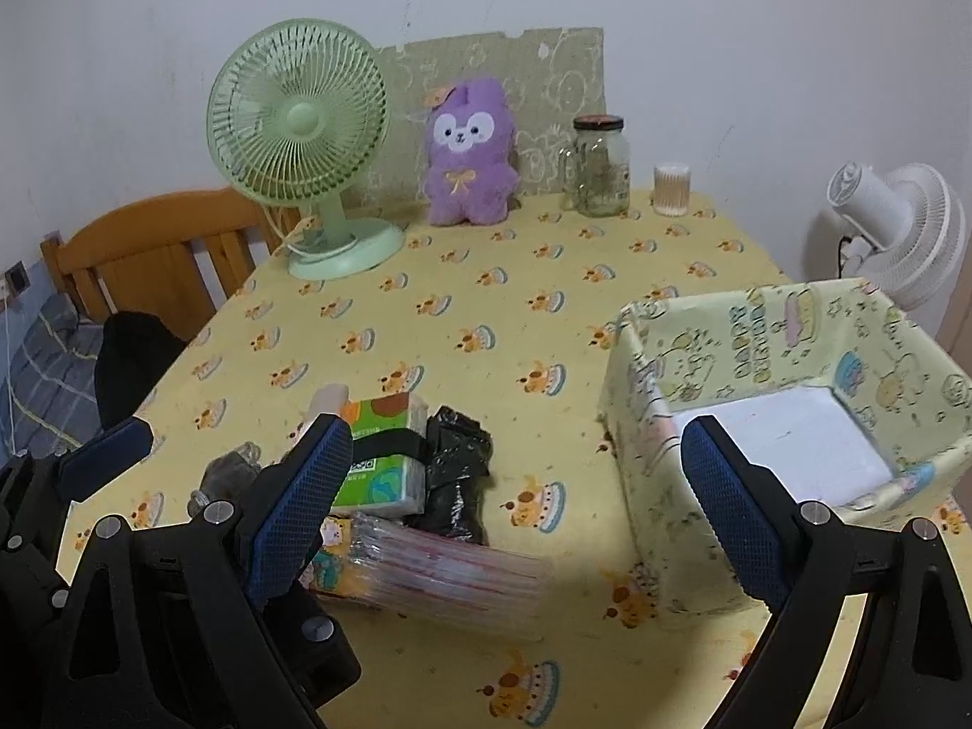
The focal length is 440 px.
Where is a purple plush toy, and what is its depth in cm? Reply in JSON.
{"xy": [469, 135], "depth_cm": 59.9}
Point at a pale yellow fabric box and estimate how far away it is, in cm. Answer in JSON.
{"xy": [683, 354], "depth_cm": 25.8}
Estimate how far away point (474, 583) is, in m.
0.179
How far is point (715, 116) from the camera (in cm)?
65.4
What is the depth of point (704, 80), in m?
0.624
